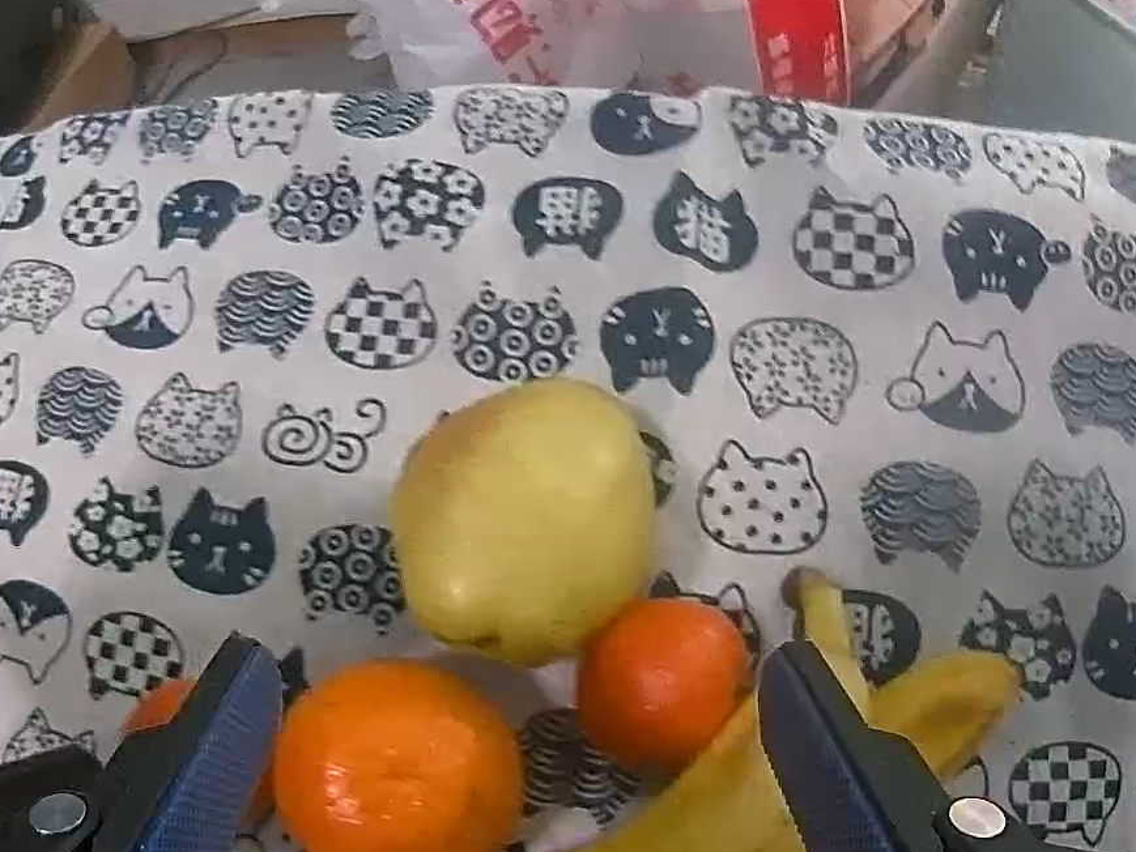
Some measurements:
**Question:** If a banner gradually covered the image from the top down, which of the smaller tangerine near x=659, y=680 or the pear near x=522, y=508 would be hidden first? Format: JSON
**Answer:** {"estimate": "the pear"}

**Question:** If the photo is revealed on screen with an upward wipe, which of the smaller tangerine near x=659, y=680 or the pear shows up first? Format: JSON
**Answer:** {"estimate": "the smaller tangerine"}

**Question:** Where should a highlight box go to cover the grey bucket near x=1073, y=67, left or right? Format: JSON
**Answer:** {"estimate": "right"}

